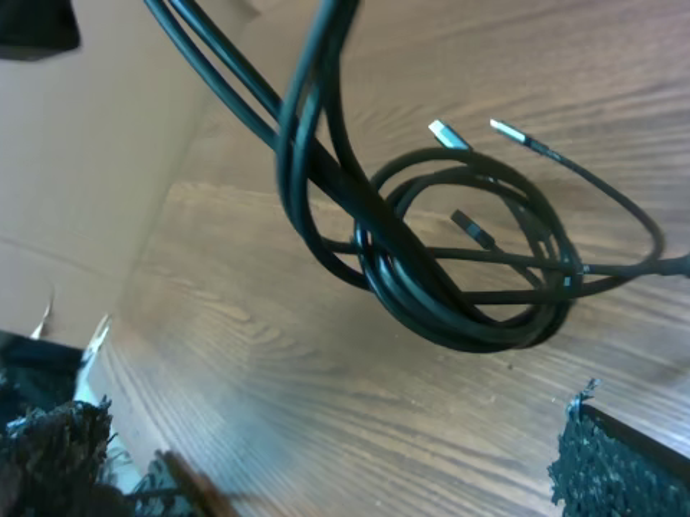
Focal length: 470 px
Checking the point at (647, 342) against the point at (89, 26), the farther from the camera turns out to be the point at (89, 26).
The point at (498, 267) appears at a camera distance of 37.0 cm.
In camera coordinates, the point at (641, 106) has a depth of 33.5 cm.
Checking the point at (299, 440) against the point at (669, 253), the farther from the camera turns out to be the point at (299, 440).
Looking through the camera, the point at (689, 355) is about 26.6 cm away.
